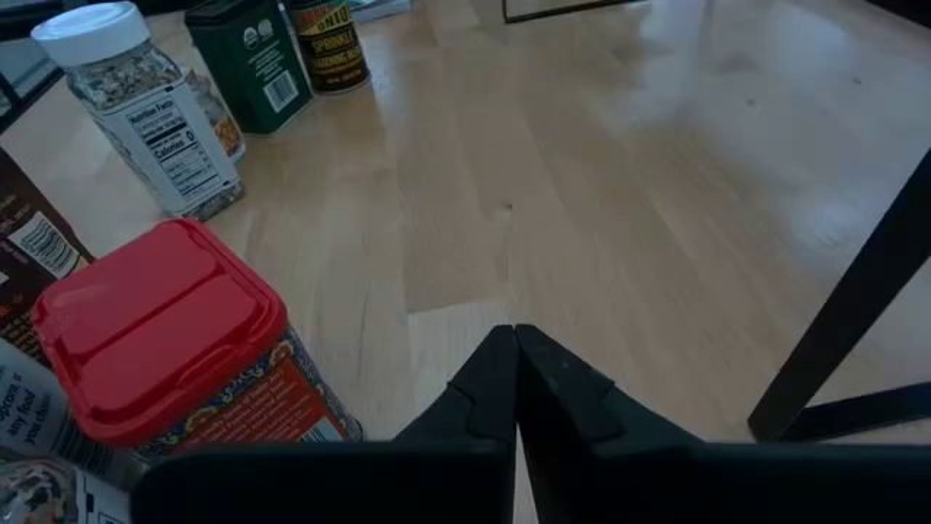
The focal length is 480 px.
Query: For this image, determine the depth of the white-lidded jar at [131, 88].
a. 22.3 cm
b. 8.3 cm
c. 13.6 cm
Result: a.
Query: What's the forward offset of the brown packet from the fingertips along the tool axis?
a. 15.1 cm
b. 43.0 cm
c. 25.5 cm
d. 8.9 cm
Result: d.
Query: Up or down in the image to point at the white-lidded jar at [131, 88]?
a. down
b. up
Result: b.
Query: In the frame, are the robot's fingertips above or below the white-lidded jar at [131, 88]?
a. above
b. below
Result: b.
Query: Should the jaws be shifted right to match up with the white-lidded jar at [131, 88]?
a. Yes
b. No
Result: b.
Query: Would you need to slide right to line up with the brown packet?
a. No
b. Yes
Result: a.
